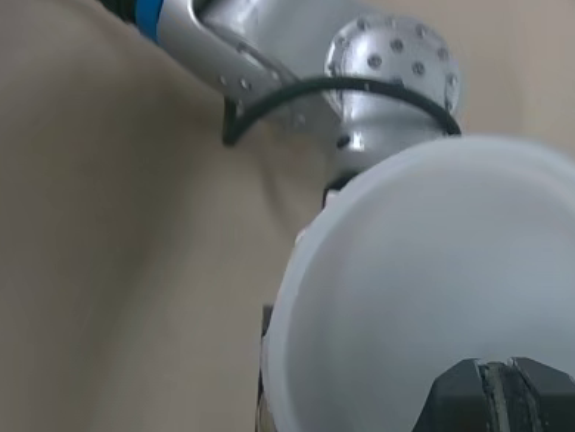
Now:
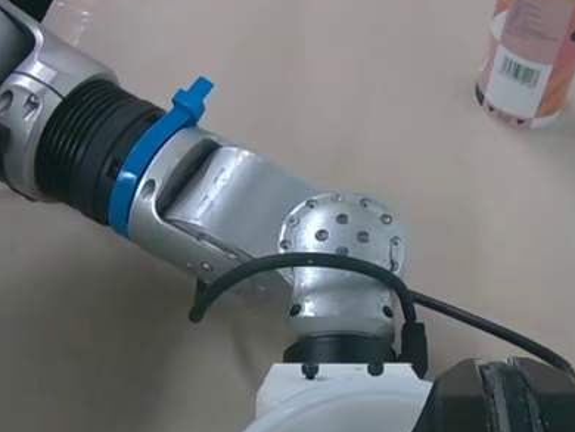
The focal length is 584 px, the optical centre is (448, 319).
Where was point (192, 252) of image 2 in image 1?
[229, 66]
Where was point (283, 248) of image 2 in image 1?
[331, 72]
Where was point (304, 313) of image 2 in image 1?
[353, 145]
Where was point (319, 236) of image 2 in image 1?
[371, 62]
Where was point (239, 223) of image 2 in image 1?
[283, 37]
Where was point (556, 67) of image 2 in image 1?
out of view
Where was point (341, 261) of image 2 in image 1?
[397, 91]
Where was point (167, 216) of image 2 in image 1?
[204, 17]
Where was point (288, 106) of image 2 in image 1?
out of view
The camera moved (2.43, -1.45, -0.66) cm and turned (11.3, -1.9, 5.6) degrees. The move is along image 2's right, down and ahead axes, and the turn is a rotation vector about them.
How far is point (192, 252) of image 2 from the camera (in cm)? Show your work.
Same point in image 1: (229, 66)
Lens distortion: small
With the camera's turn undone = (229, 66) rotated by (-11.3, 1.9, -5.6) degrees = (246, 215)
Shift in x = 246 − 192 = 54 px
Pixels from centre = 246 − 448 = -202 px
Depth = (focal length × move right − pixels from centre × move ahead) / shift = (584 × 2.43 − (-202) × (-0.66)) / 54 = (1419.12 − 133.32) / 54 = 1285.8 / 54 = 23.8 cm
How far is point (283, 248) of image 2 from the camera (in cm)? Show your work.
Same point in image 1: (331, 72)
Lens distortion: small
With the camera's turn undone = (331, 72) rotated by (-11.3, 1.9, -5.6) degrees = (341, 210)
Shift in x = 341 − 283 = 58 px
Pixels from centre = 341 − 448 = -107 px
Depth = (focal length × move right − pixels from centre × move ahead) / shift = (584 × 2.43 − (-107) × (-0.66)) / 58 = (1419.12 − 70.62) / 58 = 1348.5 / 58 = 23.2 cm
